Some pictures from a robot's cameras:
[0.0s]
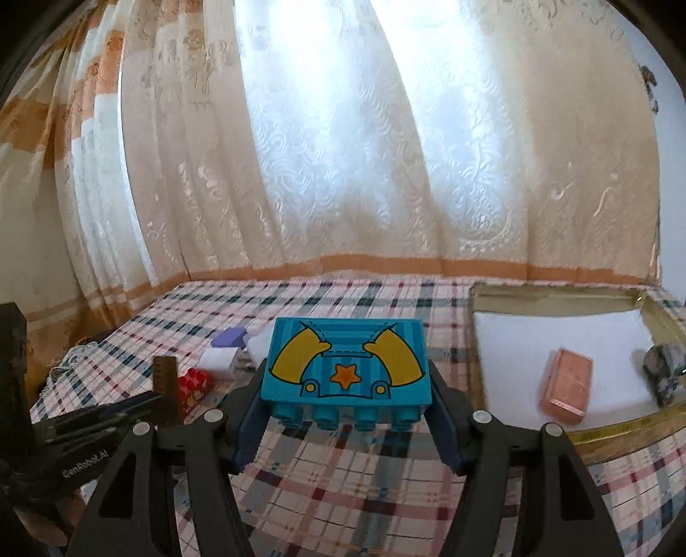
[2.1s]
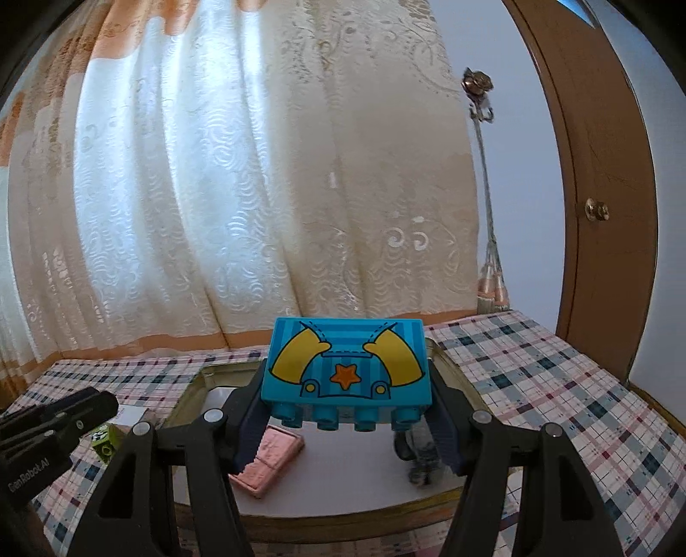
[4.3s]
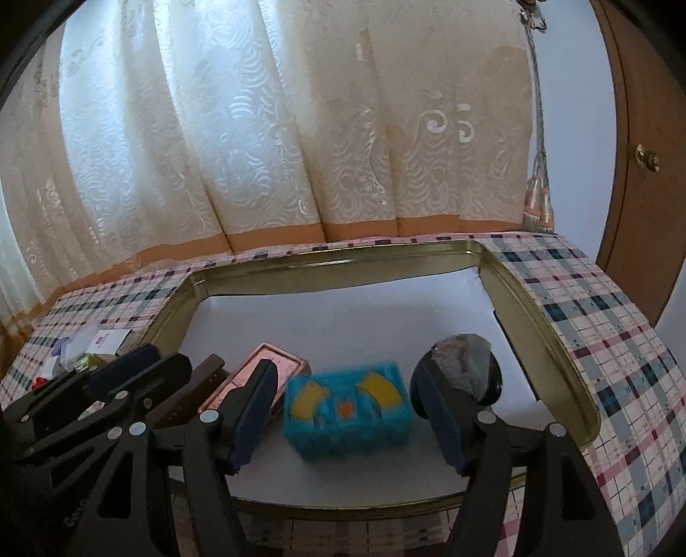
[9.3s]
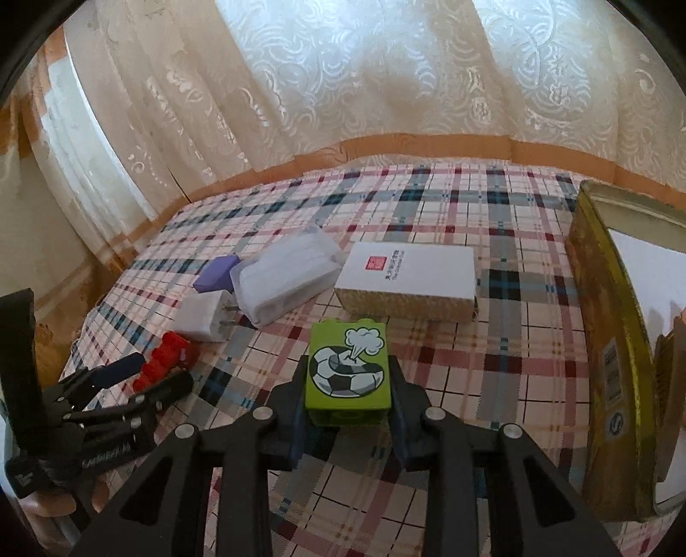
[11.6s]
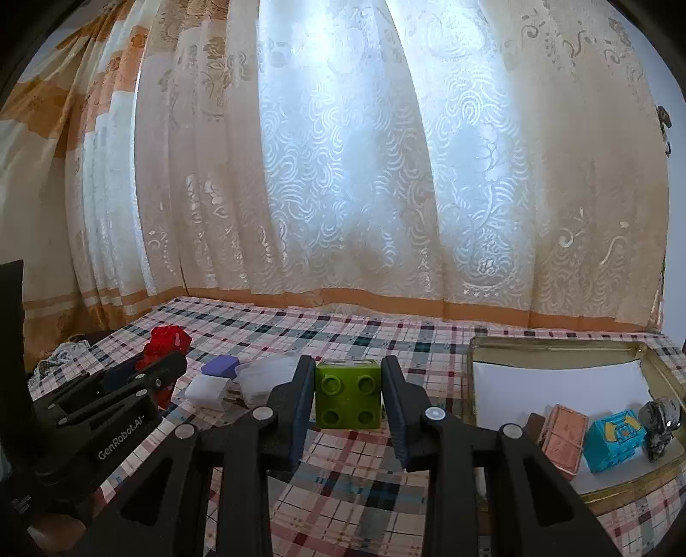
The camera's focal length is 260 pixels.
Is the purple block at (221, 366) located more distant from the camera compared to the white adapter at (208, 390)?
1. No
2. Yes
2.

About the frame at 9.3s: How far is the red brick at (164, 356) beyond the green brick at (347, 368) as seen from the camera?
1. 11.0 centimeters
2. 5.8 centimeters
2.

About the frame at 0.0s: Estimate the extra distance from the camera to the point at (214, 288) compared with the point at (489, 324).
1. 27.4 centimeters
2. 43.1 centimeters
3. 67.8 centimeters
1.

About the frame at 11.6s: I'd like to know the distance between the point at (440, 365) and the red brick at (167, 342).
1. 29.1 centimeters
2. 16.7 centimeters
1.

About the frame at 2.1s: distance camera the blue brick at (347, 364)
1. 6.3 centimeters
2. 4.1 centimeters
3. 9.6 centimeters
3.

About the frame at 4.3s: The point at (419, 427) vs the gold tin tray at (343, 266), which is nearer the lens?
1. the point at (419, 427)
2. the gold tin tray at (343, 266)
1.

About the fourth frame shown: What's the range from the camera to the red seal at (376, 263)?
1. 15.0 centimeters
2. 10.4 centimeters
1.

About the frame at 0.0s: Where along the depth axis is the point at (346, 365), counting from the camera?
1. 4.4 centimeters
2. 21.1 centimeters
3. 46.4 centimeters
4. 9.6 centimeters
4.

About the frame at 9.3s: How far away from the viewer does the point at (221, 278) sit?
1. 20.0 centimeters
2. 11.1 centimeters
1.

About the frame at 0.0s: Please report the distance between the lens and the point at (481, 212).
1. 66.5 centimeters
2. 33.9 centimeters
2.

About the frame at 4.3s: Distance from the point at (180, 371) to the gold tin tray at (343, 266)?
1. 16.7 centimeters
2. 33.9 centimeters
1.

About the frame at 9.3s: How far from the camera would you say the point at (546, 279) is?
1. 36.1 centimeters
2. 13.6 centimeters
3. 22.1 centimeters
2.

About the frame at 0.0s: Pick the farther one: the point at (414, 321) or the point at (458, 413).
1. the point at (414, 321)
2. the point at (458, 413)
1.

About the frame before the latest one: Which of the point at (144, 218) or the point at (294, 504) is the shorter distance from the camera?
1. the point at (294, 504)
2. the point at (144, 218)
1.

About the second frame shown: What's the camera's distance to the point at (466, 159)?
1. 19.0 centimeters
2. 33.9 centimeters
2.

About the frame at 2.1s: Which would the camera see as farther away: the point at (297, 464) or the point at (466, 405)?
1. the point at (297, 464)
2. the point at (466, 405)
1.

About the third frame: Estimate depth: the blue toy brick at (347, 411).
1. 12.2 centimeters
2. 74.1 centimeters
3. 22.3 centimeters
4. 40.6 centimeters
1.

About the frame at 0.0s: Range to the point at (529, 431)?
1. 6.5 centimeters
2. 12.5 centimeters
1.

